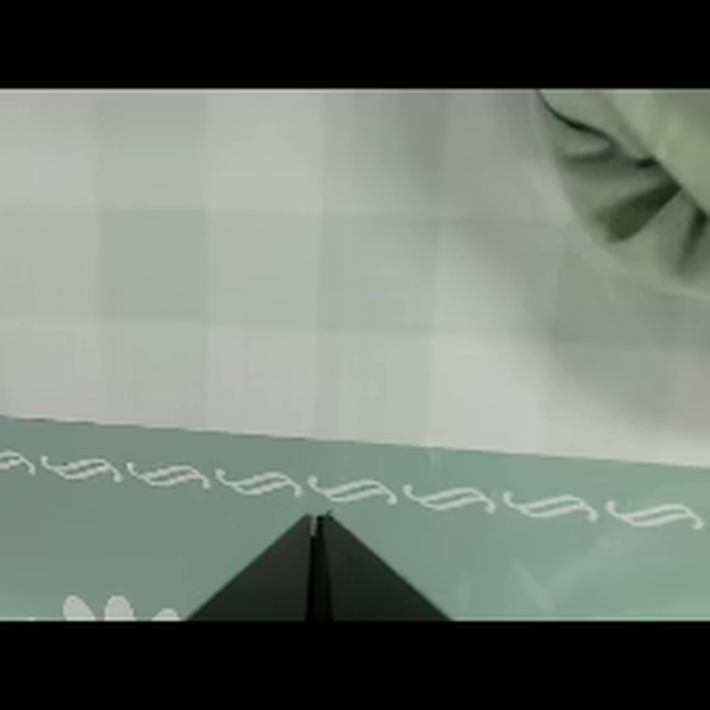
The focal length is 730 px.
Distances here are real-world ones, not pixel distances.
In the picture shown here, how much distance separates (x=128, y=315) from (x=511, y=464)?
5.99 inches

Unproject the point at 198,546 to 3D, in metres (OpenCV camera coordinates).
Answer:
(-0.044, 0.061, 0.292)

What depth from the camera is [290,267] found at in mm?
258

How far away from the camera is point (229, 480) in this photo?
284mm

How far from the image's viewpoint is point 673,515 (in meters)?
0.262

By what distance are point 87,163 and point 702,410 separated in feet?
0.759

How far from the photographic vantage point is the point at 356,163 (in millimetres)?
246

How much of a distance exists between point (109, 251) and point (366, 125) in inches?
4.02

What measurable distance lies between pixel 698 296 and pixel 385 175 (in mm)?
108

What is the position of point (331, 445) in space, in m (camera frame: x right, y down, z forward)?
(0.009, 0.019, 0.273)

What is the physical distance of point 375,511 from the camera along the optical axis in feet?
0.907

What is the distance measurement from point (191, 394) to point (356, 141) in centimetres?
11.0

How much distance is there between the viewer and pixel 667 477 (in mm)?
259

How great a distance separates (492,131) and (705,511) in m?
0.153

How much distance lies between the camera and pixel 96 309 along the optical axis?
10.73 inches

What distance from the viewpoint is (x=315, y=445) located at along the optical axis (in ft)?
0.898

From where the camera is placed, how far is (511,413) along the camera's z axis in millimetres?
261

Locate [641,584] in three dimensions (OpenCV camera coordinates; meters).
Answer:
(0.124, 0.071, 0.271)
